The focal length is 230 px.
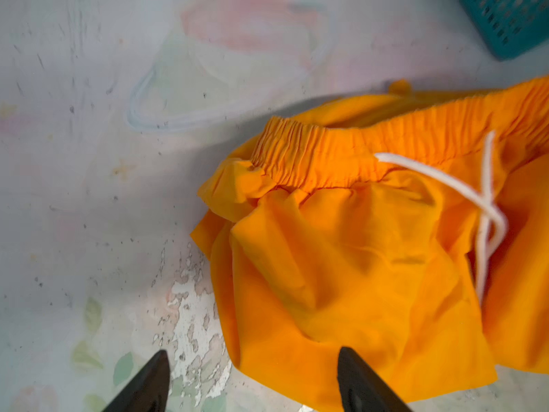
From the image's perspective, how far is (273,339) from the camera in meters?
0.15

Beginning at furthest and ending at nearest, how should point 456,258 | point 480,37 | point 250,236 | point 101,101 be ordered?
point 480,37, point 101,101, point 456,258, point 250,236

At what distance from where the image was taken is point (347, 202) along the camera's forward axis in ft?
0.62

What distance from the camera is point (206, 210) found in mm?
232

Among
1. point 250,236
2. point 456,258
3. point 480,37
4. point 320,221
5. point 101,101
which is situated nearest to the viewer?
point 250,236

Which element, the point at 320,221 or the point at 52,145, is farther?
the point at 52,145

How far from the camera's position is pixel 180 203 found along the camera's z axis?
0.23m

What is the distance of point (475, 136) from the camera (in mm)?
217

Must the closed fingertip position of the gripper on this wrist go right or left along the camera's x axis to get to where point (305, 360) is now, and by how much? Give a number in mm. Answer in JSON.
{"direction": "right", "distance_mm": 31}

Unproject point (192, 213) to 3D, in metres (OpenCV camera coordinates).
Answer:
(-0.085, 0.008, 0.229)

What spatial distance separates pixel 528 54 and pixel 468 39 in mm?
85

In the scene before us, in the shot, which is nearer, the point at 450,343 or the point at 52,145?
the point at 450,343

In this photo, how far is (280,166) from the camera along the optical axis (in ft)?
0.63

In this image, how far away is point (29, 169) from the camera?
0.21 m

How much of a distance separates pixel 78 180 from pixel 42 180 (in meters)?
0.03

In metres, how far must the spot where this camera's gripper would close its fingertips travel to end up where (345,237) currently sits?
0.11

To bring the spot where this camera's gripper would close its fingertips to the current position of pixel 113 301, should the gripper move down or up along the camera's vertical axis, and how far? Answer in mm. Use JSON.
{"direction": "down", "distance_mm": 25}

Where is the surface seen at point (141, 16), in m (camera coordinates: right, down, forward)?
(-0.156, -0.206, 0.273)

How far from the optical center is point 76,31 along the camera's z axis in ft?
0.84

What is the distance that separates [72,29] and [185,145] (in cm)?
18.2

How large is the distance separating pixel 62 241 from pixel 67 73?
6.78 inches

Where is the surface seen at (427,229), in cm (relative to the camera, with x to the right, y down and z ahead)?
(11.5, 1.8, 18.7)

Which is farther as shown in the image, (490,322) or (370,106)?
(370,106)

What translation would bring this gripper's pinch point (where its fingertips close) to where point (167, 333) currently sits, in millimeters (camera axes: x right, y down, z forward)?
(-90, 53, 110)

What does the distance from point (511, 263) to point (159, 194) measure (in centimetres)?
31.4

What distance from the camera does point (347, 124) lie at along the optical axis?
24.0 cm

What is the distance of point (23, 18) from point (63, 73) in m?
0.08
